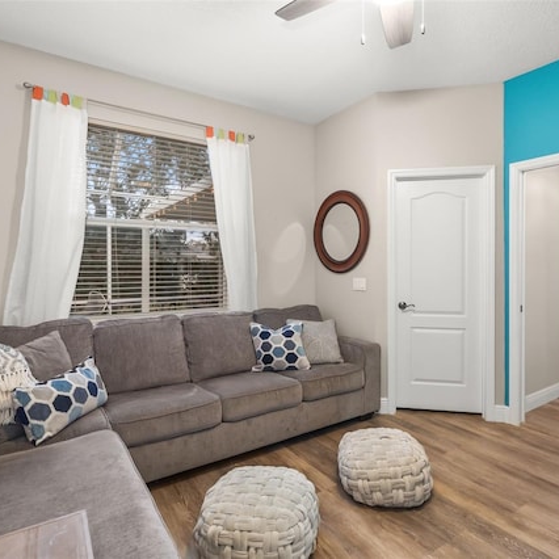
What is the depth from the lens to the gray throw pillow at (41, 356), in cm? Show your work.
Edge pixels: (28, 365), (67, 348)
Physical span across the view ~ 24.0 cm
Apparent span = sqrt((67 - 28)**2 + (365 - 348)**2) = 43 px
Focal length ~ 380 px
Depth = focal length * physical span / apparent span = 380 * 24.0 / 43 = 212.1 cm
